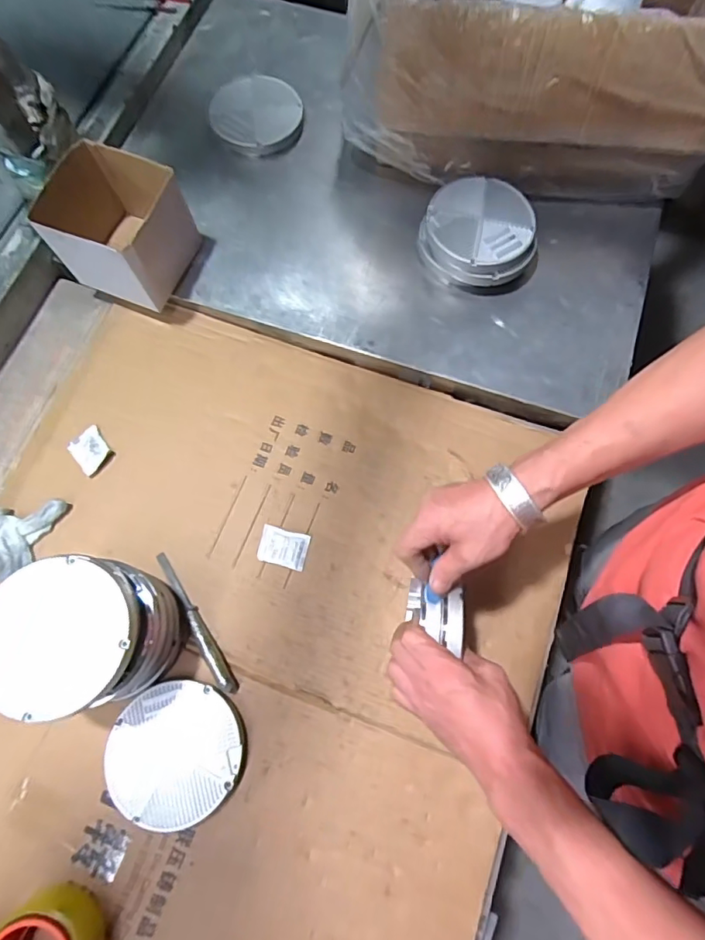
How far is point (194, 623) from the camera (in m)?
0.578
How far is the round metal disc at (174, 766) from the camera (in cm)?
54.6
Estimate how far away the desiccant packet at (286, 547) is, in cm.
62.1
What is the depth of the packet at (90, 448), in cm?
65.7
